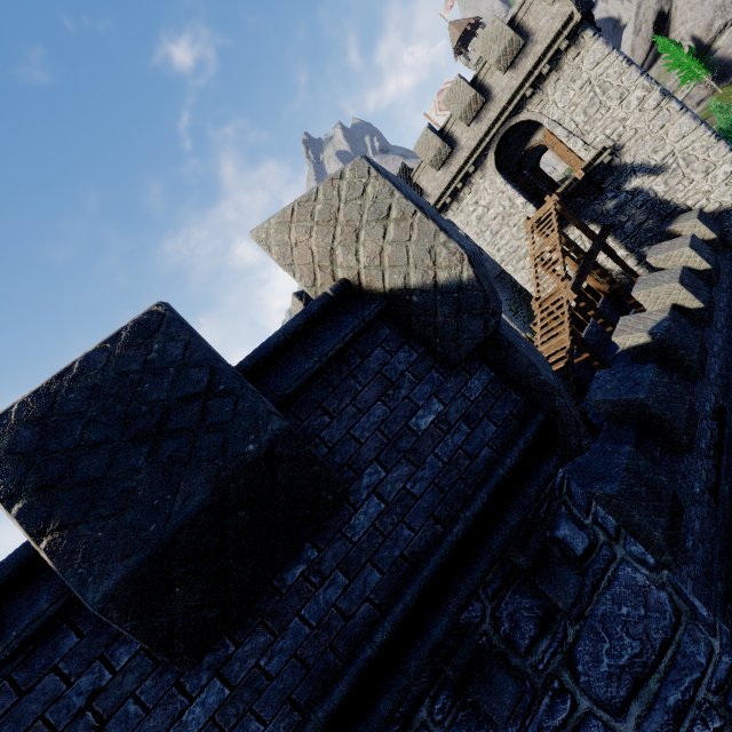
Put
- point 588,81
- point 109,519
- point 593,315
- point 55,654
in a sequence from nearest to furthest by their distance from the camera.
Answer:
point 109,519 < point 55,654 < point 593,315 < point 588,81

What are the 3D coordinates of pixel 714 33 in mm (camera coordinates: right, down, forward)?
(52485, -50072, 55156)

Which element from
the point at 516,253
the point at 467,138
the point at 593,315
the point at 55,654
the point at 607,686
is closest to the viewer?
the point at 55,654

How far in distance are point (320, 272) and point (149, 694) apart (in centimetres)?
321

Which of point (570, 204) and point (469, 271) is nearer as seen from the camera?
point (469, 271)

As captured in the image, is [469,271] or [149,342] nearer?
[149,342]

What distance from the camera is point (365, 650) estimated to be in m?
2.46

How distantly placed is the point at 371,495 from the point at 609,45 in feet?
74.0

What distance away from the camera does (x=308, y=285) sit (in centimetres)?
345

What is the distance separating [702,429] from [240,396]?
1226cm

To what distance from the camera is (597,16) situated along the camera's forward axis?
79875 millimetres

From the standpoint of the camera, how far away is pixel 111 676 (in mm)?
2227

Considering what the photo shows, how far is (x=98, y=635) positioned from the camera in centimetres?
227

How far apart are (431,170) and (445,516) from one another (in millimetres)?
22377

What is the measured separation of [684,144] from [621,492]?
697 inches

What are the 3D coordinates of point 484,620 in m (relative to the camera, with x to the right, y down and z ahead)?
(1.02, 2.18, 3.14)

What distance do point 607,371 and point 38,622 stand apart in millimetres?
11695

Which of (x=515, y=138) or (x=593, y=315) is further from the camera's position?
(x=515, y=138)

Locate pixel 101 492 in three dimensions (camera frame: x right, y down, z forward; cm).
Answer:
(-147, 70, 203)

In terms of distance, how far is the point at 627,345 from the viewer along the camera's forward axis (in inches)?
436

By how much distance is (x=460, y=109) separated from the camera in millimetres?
18719

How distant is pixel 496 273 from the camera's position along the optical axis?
5556 centimetres

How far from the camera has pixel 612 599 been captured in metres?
3.39
